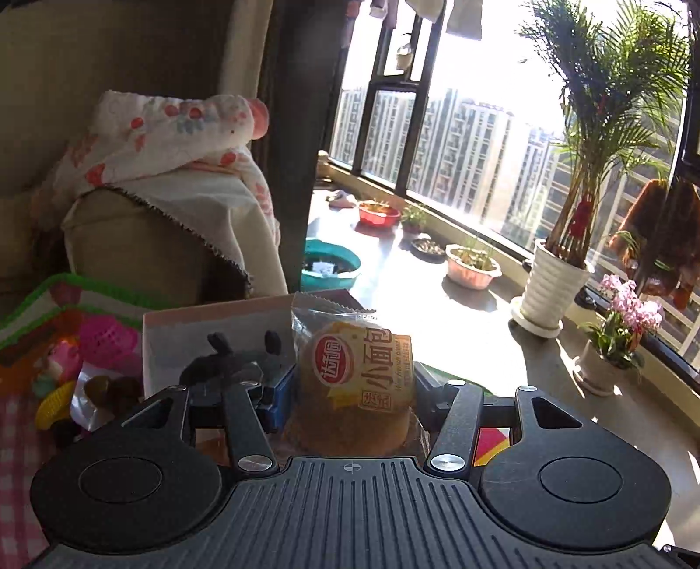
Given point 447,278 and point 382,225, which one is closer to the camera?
point 447,278

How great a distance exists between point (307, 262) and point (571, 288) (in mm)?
1244

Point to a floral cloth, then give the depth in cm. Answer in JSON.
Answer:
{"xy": [175, 166], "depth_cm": 36.3}

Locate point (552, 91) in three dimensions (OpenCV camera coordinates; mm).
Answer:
(1255, -1228, 1473)

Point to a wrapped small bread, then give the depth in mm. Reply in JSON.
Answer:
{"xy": [357, 381], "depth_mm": 110}

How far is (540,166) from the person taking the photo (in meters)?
1.753

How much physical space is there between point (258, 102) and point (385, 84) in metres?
2.653

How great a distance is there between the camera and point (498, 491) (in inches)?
1.91

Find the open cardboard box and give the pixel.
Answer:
(210, 324)

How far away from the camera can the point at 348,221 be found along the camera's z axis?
7.875 ft

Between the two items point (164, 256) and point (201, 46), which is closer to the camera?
point (164, 256)

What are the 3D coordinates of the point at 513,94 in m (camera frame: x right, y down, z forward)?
(1.089, -1.307, 1.716)

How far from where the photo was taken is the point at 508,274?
6.274ft

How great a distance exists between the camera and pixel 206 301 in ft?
1.282

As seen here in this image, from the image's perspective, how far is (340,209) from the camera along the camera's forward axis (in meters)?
2.621

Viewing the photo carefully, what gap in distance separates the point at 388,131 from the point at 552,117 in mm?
1486

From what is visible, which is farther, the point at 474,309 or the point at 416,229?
the point at 416,229

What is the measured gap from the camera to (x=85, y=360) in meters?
0.205

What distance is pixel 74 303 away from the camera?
0.281 metres

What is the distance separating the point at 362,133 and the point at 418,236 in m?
1.427
